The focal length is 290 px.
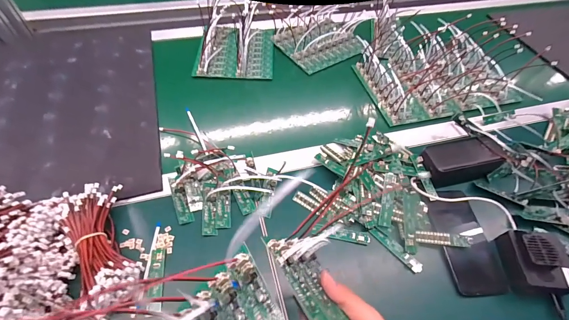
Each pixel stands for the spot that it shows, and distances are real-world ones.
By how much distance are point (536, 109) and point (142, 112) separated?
80.9 centimetres

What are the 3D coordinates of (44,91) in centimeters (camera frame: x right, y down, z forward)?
(-46.7, -13.4, 56.6)

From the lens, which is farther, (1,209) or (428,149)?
(428,149)

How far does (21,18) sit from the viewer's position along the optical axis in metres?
0.676

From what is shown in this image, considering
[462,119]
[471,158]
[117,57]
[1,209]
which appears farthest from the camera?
[117,57]

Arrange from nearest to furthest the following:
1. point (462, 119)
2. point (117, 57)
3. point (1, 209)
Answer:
point (1, 209)
point (462, 119)
point (117, 57)

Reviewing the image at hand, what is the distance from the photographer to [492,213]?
1.438ft

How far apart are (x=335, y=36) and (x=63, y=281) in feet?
2.257

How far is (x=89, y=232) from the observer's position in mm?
380

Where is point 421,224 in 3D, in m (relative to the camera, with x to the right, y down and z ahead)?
(0.203, 0.095, 0.431)

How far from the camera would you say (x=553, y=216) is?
1.457 ft

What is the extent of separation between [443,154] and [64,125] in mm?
650

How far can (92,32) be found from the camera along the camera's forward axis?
683mm

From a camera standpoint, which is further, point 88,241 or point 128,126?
point 128,126

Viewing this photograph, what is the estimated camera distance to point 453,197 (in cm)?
45.9

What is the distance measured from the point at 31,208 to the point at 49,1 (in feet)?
3.464

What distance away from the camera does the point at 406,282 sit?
39.9 cm

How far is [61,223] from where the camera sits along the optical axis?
383 mm

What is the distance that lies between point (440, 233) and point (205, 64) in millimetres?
535

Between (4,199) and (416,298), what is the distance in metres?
0.547

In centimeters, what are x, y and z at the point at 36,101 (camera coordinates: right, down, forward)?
(-46.7, -11.0, 54.7)

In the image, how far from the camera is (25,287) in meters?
0.319

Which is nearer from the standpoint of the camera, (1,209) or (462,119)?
(1,209)
